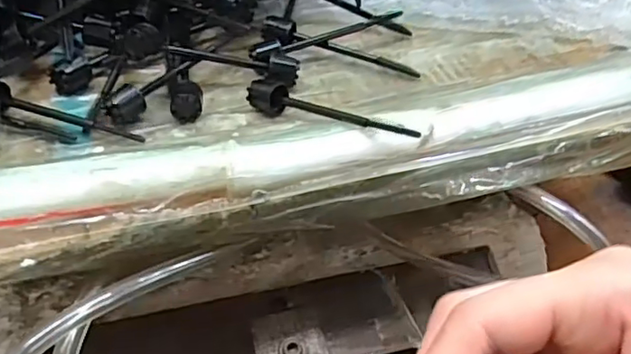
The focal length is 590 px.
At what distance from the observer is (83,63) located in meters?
0.281

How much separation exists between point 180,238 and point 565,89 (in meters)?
0.194

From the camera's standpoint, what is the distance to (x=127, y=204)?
226 mm

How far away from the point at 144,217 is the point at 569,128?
0.645 ft

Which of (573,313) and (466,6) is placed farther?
(466,6)

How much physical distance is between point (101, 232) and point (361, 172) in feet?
0.349

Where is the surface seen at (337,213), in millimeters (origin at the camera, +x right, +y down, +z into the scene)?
(10, 16, 256)

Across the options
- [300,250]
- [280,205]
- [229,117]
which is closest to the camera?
[280,205]

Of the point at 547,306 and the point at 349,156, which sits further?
the point at 349,156

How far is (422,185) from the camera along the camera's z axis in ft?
0.852

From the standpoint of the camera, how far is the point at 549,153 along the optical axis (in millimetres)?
276

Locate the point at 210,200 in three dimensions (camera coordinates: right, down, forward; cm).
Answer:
(-4.2, 0.9, 23.5)

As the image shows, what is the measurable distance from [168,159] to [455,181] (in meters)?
0.125

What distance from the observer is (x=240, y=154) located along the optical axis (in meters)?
0.237

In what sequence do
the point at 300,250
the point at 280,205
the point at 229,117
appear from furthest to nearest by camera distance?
the point at 300,250
the point at 229,117
the point at 280,205

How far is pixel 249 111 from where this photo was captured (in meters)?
0.282

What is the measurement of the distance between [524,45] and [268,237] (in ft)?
0.599

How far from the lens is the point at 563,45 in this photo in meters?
0.339

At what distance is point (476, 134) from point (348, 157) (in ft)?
0.205

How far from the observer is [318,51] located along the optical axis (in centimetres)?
32.5

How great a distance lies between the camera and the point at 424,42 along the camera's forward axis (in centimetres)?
33.8

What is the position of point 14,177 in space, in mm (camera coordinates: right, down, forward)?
(-112, 0, 220)

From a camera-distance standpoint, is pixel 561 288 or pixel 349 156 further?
pixel 349 156
